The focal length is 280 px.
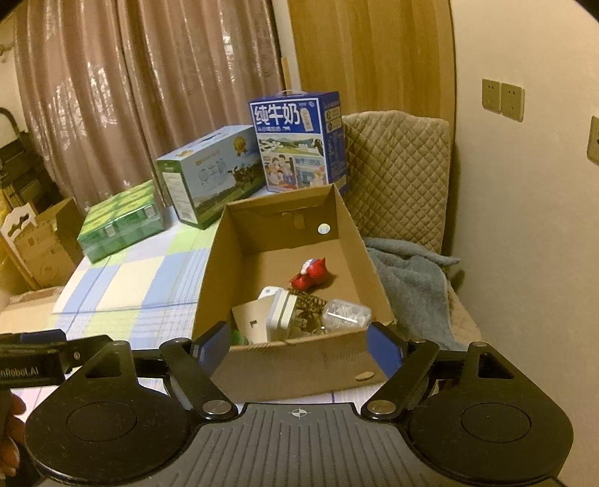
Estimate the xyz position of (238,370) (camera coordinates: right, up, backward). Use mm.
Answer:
(-66, -119, -279)

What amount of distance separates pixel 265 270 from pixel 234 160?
36.3 cm

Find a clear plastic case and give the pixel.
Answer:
(346,312)

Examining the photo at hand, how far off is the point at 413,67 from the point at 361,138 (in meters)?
0.29

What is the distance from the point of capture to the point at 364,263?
0.36 metres

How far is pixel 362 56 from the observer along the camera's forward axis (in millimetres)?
614

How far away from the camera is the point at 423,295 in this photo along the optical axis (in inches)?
28.99

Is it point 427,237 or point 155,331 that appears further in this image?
point 427,237

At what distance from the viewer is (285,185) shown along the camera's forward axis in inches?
30.28

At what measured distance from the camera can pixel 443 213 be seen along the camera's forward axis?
0.84 meters

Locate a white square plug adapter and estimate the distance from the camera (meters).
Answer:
(278, 311), 0.355 meters

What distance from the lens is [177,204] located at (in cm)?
71.1

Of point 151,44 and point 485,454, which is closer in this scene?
point 485,454

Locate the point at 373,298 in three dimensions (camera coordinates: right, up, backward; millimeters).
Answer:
(91, -48, -336)

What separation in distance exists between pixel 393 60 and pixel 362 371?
794mm

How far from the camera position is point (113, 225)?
2.131 ft

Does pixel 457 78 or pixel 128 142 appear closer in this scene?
pixel 457 78

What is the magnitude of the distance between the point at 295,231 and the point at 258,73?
126.0cm

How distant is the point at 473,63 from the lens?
53.6 cm
